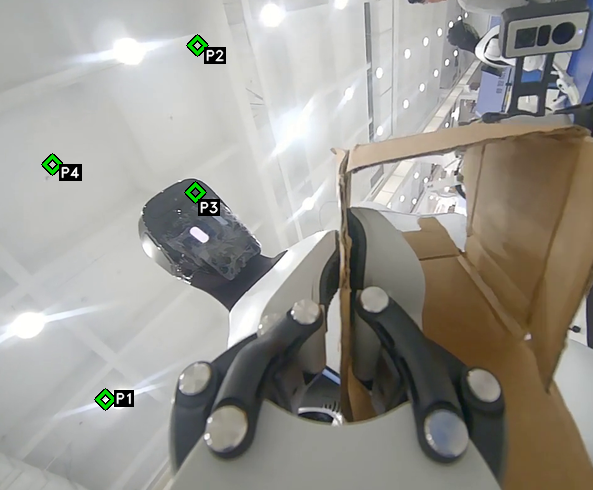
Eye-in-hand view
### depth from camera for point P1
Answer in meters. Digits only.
4.10

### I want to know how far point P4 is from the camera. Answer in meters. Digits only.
3.07

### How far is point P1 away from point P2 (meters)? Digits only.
4.65

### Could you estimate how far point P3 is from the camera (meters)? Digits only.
0.58

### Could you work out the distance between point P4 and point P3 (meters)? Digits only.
3.44

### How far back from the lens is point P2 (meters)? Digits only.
3.51

